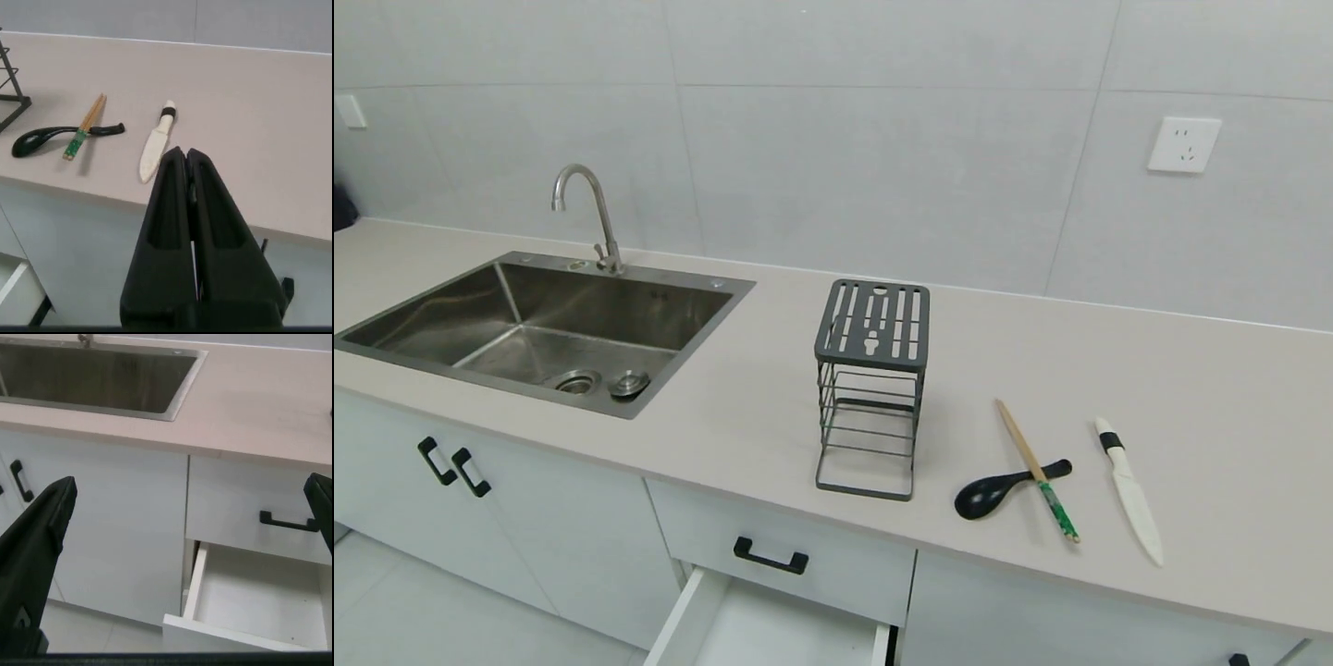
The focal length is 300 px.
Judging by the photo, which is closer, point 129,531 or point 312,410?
point 312,410

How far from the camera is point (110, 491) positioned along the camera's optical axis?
59.8 cm

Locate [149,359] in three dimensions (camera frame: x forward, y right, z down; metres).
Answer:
(0.840, -0.048, -0.388)

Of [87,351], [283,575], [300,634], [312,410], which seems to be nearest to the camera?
[312,410]

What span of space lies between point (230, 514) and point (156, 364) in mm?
508

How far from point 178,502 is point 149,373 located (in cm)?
46.4

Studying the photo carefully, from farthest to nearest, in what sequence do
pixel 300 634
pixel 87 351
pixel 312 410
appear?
1. pixel 87 351
2. pixel 300 634
3. pixel 312 410

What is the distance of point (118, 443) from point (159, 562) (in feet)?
1.061

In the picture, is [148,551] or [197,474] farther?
[148,551]

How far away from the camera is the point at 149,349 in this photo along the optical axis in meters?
0.871

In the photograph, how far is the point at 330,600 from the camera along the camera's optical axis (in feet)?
2.163

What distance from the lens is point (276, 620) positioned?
0.684 meters

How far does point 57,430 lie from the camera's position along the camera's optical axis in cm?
51.5

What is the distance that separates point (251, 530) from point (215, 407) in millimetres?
246

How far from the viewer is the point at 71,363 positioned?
90.0 centimetres

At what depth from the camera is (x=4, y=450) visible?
59.7cm

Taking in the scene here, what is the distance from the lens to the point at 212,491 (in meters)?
0.539

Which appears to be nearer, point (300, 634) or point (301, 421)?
point (301, 421)

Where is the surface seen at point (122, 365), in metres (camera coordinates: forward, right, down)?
(0.869, -0.126, -0.383)

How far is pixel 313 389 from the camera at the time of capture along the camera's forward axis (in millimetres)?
650

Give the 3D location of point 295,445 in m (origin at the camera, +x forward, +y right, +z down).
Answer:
(0.472, 0.203, -0.085)

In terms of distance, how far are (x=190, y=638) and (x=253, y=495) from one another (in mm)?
270

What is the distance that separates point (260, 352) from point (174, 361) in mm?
255
